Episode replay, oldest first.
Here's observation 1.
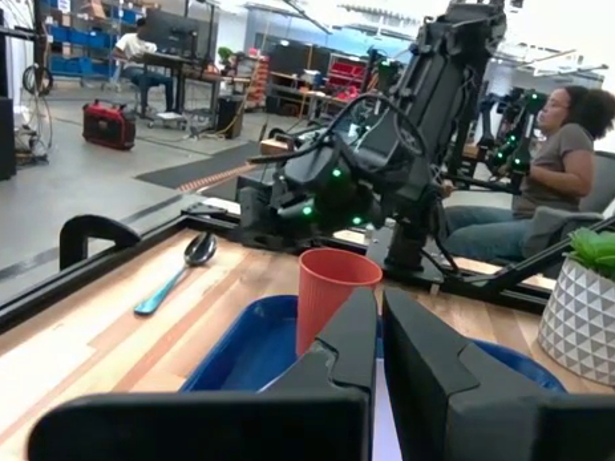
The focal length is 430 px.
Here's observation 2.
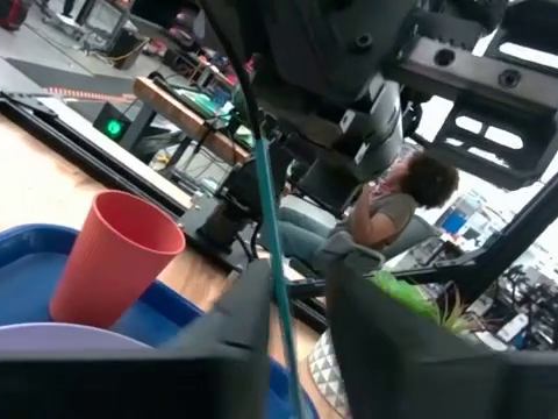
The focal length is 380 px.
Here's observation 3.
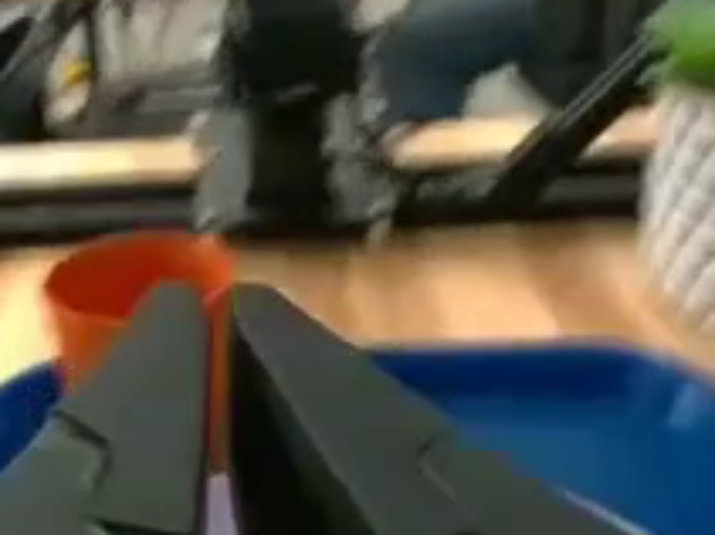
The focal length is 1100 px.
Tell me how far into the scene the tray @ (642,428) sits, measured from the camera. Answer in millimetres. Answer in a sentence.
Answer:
I'd estimate 538 mm.
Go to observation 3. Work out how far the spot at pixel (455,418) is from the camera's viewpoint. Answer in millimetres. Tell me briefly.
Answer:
About 548 mm.
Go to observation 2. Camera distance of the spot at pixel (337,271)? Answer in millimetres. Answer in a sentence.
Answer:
It's about 95 mm away.
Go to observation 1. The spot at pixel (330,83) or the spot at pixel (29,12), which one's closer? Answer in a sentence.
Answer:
It's the spot at pixel (29,12).
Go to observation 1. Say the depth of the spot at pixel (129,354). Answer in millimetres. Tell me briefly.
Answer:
Depth: 409 mm.
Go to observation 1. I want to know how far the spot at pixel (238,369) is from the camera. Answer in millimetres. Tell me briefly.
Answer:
411 mm or so.
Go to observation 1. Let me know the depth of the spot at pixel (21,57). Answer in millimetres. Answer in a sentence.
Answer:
It's 3836 mm away.
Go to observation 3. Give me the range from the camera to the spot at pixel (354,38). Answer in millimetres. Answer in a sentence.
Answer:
It's 669 mm away.
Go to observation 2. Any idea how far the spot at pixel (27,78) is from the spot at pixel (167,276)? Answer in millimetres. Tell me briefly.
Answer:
Estimated: 3254 mm.
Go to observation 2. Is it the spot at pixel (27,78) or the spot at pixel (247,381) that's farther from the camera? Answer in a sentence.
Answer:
That would be the spot at pixel (27,78).
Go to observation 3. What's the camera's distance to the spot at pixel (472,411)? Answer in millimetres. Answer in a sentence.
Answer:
It's roughly 553 mm from the lens.
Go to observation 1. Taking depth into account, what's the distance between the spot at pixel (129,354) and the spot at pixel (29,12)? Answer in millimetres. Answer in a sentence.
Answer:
I'd say 4585 mm.
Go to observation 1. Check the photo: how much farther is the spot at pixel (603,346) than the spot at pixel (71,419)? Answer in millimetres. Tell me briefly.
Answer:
420 mm farther.
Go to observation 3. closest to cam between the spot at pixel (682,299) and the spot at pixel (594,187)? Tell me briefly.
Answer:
The spot at pixel (682,299).
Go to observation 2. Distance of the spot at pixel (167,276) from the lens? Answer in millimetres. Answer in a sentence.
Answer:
The depth is 459 mm.
